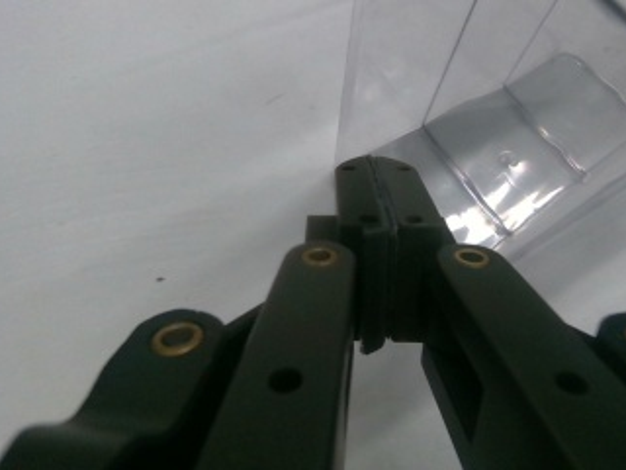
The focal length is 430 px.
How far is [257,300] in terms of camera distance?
13.0cm

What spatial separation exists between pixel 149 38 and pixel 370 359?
0.477 feet

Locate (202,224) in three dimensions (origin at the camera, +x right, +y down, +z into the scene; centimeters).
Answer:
(-3.5, -0.3, 13.9)

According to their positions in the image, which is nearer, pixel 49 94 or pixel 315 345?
pixel 315 345

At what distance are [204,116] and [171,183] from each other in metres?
0.029

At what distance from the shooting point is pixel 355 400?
11.9 cm

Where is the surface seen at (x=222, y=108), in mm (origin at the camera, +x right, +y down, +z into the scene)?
(-33, -46, 157)

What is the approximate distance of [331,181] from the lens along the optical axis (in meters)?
0.147

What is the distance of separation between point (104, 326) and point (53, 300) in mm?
17

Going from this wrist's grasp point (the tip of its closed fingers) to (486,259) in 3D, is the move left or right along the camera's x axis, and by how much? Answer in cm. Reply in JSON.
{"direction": "right", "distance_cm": 2.1}

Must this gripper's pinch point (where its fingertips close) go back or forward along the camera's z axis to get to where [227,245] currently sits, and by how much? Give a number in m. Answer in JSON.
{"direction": "forward", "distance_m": 0.030}

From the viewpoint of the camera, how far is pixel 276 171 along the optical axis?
14.7 cm

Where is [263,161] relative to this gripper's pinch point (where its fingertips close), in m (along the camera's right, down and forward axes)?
(-0.029, -0.021, 0.042)

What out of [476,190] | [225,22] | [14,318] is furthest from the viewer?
[225,22]

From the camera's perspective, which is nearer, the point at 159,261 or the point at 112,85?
the point at 159,261

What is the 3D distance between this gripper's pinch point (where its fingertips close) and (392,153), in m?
0.059

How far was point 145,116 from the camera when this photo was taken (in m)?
0.155

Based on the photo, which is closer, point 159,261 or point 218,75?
point 159,261

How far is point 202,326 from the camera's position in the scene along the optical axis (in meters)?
0.068

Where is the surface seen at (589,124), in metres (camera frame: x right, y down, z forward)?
(0.114, -0.045, 0.166)

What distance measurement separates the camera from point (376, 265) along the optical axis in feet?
0.283

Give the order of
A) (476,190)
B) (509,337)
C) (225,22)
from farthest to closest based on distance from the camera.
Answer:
1. (225,22)
2. (476,190)
3. (509,337)

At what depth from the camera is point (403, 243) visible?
86mm

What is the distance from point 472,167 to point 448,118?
23mm

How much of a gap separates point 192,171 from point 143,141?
0.021 metres

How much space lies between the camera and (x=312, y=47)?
0.170 m

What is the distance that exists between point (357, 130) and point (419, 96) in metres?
0.030
